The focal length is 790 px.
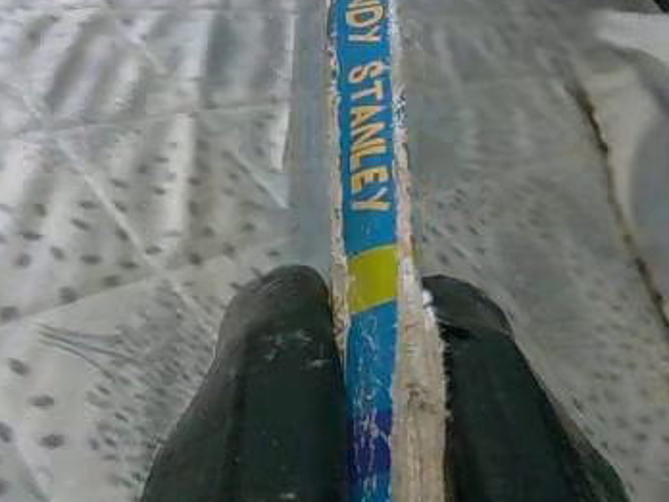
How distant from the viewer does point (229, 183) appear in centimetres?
42.3

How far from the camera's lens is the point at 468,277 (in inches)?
18.28

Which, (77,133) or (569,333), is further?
(569,333)

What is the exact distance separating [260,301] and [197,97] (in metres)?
0.405

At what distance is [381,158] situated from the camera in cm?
8.9

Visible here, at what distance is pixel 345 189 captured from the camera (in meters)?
0.088

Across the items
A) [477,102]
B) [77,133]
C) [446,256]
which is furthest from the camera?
[477,102]

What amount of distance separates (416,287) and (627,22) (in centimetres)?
71.9

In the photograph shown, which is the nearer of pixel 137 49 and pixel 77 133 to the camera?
pixel 77 133

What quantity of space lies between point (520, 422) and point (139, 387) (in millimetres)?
263

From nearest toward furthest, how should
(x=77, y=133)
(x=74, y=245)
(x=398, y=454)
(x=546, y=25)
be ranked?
(x=398, y=454), (x=74, y=245), (x=77, y=133), (x=546, y=25)

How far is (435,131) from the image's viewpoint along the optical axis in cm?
57.8

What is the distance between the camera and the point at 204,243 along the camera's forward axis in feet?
1.250

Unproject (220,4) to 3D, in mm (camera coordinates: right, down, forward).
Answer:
(-84, -178, 564)

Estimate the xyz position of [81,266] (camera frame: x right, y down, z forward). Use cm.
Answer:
(-11.1, 0.7, 33.6)

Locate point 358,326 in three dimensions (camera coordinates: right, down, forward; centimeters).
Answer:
(0.2, 0.7, 7.4)

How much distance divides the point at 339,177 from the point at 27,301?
25.5 cm

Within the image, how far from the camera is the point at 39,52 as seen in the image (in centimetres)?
42.8

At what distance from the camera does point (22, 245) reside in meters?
0.328

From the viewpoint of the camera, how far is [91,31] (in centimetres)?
46.6

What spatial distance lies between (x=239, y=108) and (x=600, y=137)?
393 mm

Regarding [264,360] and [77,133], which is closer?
[264,360]

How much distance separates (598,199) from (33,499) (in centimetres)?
50.8
